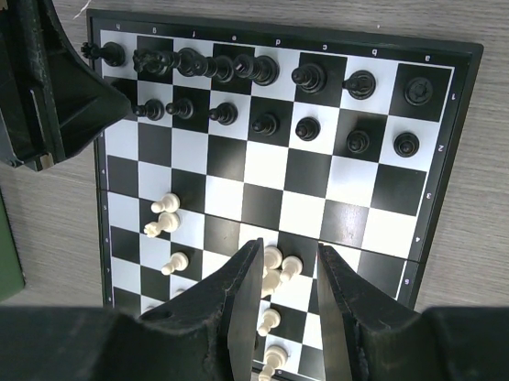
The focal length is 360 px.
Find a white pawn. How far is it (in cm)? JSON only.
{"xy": [276, 355], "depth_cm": 29.9}
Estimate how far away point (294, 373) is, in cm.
30.8
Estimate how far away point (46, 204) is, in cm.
35.8
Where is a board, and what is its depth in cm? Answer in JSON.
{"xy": [284, 190], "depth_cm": 26.2}
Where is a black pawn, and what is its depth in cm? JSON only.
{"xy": [308, 126], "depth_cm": 23.9}
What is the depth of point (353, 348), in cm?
6.0
